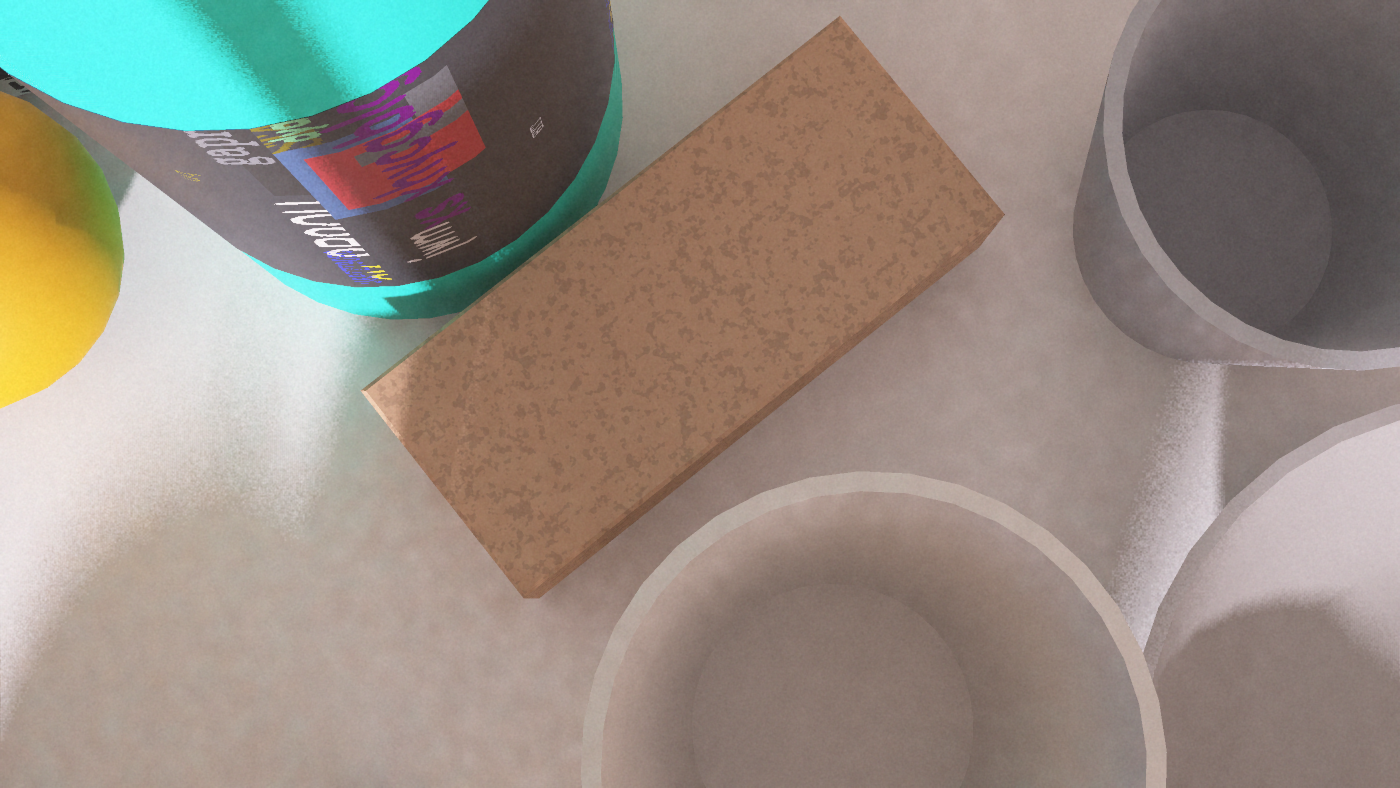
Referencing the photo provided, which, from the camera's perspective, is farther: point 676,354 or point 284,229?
point 676,354

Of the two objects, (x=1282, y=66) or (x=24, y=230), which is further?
(x=1282, y=66)

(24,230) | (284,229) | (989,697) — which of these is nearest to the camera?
(284,229)

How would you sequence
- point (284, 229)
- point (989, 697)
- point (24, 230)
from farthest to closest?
point (989, 697)
point (24, 230)
point (284, 229)

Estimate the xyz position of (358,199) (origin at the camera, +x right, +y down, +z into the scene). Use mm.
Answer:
(-49, -28, 276)

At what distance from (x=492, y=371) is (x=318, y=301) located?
0.053m

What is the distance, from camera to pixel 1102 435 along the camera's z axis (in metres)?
0.382

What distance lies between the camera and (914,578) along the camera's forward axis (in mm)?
349

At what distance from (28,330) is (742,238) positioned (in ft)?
0.424

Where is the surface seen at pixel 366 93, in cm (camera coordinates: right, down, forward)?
(-4.0, -3.6, 23.1)

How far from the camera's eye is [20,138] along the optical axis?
0.342m

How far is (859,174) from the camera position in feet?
1.158

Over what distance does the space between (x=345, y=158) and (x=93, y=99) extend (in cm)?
3.9

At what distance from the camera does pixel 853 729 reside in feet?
1.221

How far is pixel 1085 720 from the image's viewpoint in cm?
30.9

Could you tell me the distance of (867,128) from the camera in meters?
0.354

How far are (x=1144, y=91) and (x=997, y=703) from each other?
11.7cm

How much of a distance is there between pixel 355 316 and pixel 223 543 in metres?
0.052

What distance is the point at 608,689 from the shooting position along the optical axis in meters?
0.285

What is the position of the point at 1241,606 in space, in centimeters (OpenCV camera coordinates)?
(10.4, 4.1, 36.6)

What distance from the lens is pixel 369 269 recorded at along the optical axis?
0.327m

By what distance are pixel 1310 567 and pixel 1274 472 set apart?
3.3cm
